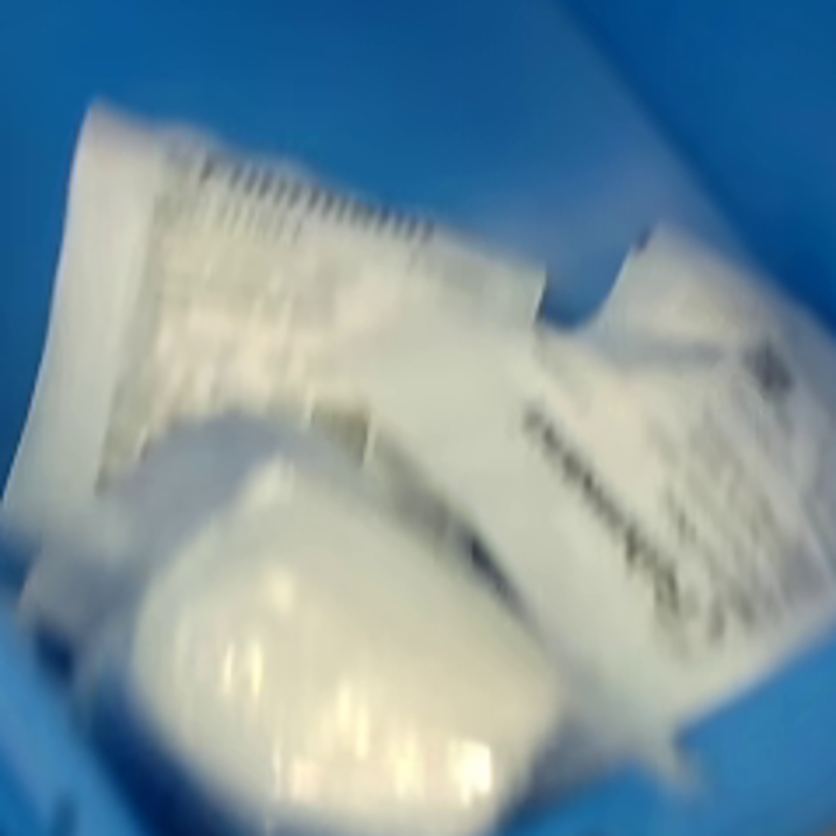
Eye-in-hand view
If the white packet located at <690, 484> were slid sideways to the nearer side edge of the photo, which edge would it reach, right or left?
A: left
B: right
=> B: right
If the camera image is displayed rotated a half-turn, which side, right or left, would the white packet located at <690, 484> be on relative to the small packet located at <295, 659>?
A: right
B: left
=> B: left
